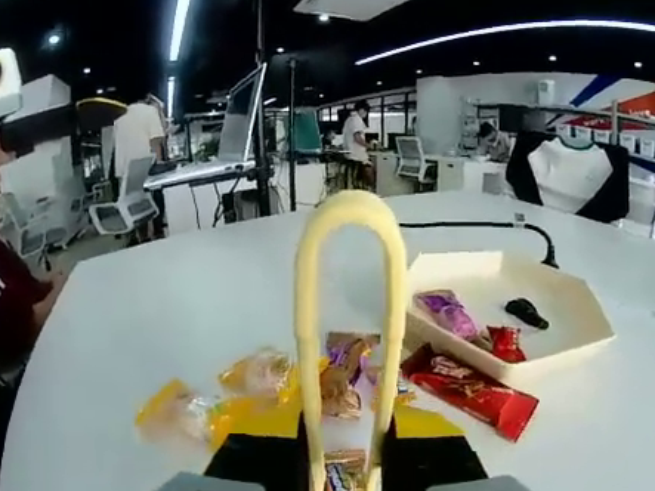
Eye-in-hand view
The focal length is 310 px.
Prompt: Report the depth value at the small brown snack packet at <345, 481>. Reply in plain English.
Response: The estimated depth of the small brown snack packet at <345, 481> from the camera is 10.6 cm.

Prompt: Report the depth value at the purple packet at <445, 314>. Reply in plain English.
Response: The estimated depth of the purple packet at <445, 314> from the camera is 23.5 cm.

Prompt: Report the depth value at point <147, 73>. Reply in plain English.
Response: The estimated depth of point <147, 73> from the camera is 409.8 cm.

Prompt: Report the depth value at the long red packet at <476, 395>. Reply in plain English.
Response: The estimated depth of the long red packet at <476, 395> from the camera is 15.7 cm.

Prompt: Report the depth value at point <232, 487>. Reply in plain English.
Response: The estimated depth of point <232, 487> from the camera is 5.0 cm.

